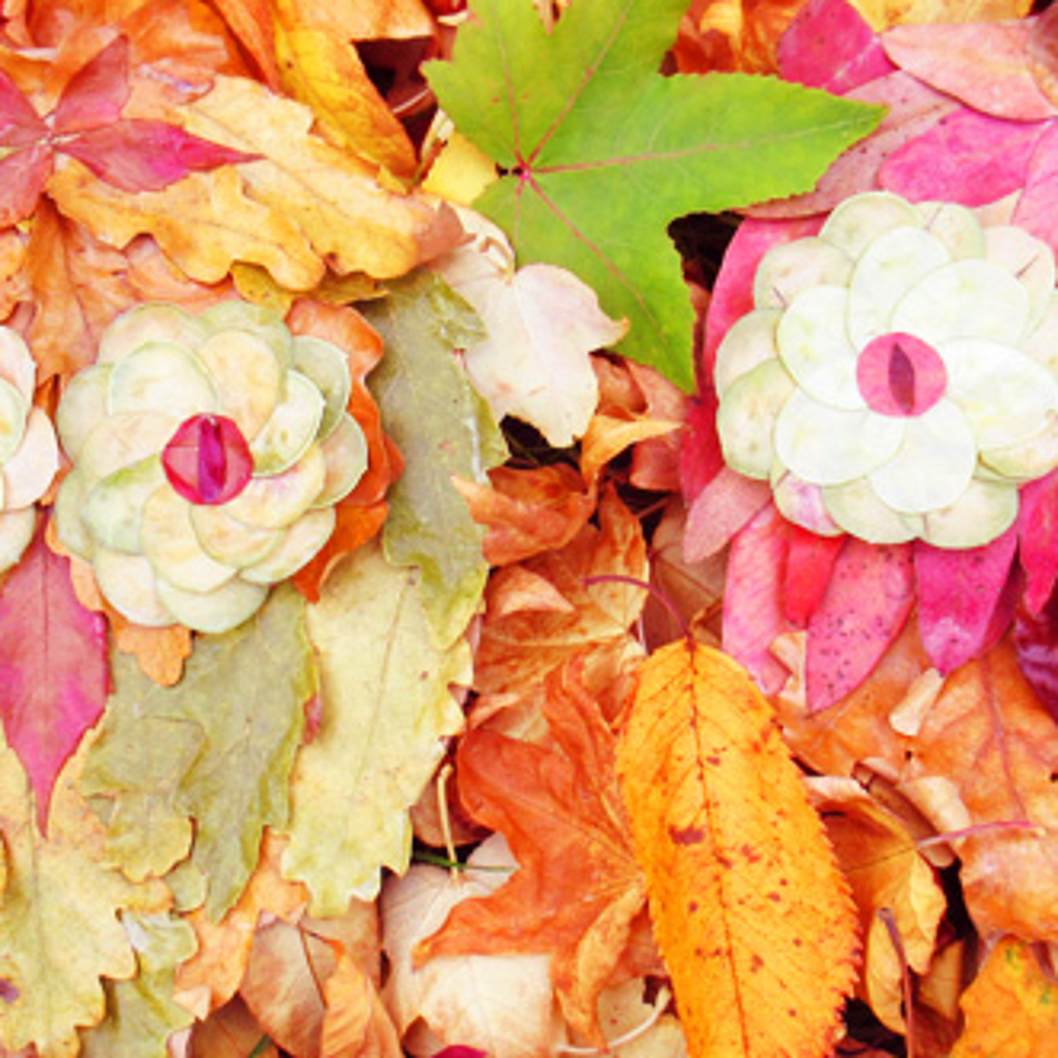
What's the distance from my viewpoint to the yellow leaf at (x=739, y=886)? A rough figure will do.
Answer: 34 cm
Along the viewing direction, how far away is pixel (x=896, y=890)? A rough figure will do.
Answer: 37 cm
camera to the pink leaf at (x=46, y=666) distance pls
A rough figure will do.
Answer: 35 cm
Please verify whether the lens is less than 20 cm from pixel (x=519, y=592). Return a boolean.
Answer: false
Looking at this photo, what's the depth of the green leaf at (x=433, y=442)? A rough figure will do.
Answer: 34 cm
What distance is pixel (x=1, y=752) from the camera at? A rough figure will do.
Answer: 36 cm
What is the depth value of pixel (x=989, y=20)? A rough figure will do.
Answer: 36 cm
